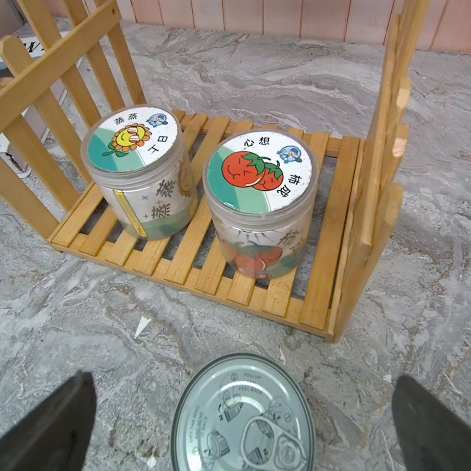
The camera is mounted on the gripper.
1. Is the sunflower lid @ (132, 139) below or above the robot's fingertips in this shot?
above
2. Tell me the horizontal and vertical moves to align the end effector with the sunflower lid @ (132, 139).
left 9.3 centimeters; up 1.9 centimeters
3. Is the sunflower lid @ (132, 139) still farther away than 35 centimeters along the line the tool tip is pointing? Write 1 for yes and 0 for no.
0
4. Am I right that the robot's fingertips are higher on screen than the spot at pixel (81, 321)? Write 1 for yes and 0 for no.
0
